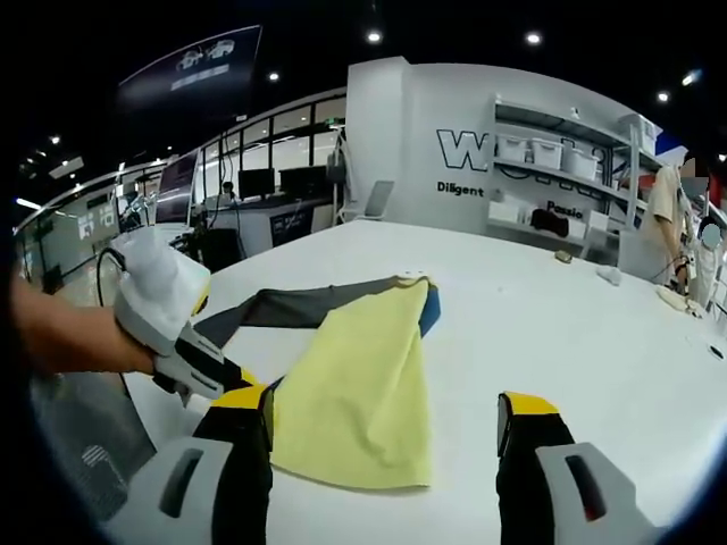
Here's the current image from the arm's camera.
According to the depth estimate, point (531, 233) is 2.06 m from the camera.
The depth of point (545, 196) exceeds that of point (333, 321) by 1.67 m.
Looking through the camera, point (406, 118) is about 2.18 m away.
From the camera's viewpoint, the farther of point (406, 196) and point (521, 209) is point (406, 196).
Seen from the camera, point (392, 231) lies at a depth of 1.01 m.
